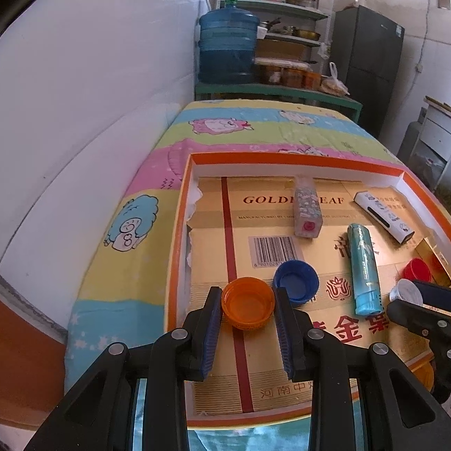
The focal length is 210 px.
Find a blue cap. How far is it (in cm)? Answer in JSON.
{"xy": [295, 276], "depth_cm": 14.3}
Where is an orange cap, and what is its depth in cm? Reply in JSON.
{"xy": [248, 299], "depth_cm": 12.6}
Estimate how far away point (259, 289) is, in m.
0.125
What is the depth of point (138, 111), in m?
0.237
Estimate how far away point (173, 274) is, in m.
0.118
